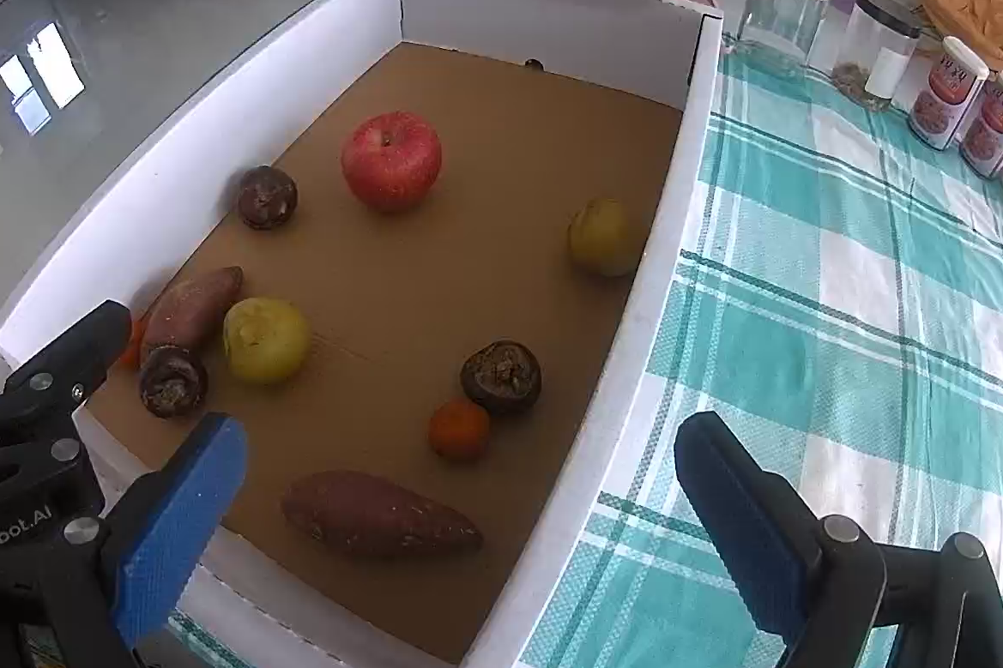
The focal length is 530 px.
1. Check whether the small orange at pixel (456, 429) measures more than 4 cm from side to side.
no
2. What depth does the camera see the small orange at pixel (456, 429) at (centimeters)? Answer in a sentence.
Its depth is about 24.7 cm.
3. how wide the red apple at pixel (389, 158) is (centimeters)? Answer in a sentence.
I'd say 6.3 cm.
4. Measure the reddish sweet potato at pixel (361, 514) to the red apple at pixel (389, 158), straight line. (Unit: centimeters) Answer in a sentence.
That's roughly 20.5 cm.
